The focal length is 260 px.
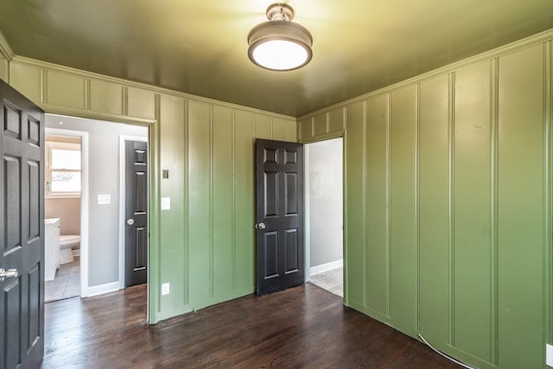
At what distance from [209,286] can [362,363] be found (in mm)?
1845

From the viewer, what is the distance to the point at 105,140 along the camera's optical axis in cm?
366

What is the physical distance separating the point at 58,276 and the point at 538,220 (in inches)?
229

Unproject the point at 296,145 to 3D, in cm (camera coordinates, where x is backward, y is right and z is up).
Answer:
(-367, 30, 55)

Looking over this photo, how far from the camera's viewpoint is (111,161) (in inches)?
145

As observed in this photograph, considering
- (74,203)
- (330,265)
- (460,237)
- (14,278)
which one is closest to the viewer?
(14,278)

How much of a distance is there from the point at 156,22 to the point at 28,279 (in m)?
1.98

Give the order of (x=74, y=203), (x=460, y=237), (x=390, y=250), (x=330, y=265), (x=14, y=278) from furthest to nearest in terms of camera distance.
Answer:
(x=74, y=203)
(x=330, y=265)
(x=390, y=250)
(x=460, y=237)
(x=14, y=278)

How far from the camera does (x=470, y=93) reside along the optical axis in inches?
79.2

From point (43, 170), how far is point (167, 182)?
97 cm

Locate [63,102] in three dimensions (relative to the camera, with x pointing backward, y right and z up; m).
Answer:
(-2.36, -1.83, 0.70)

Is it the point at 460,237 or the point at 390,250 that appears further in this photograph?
the point at 390,250

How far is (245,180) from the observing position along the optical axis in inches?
134

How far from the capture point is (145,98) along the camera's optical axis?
2.75 m

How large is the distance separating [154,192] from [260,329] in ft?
5.82

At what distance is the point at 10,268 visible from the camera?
1.66 metres

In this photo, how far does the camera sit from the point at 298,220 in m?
3.71

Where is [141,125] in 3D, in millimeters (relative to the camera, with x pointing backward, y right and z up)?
(-2754, -1377, 604)

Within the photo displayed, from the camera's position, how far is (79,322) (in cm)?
278

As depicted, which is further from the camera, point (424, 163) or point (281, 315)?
point (281, 315)

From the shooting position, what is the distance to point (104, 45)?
1.97m

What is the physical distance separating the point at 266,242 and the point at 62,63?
8.81 ft

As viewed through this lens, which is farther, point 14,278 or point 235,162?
point 235,162
